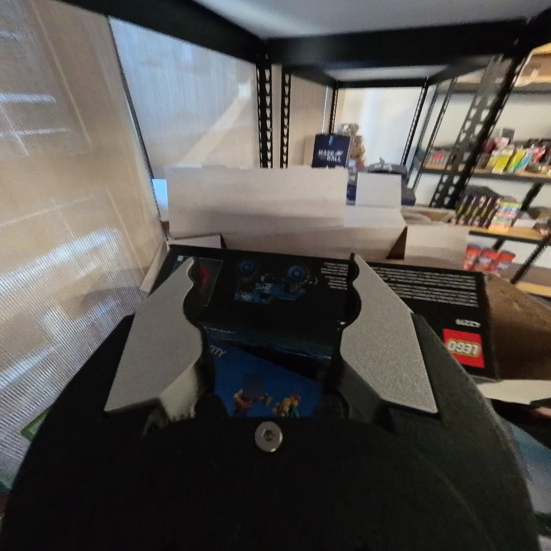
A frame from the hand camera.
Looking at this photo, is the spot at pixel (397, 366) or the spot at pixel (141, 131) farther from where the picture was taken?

the spot at pixel (141, 131)

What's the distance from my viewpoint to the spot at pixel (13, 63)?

23.6 centimetres

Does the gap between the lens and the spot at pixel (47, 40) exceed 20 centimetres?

yes

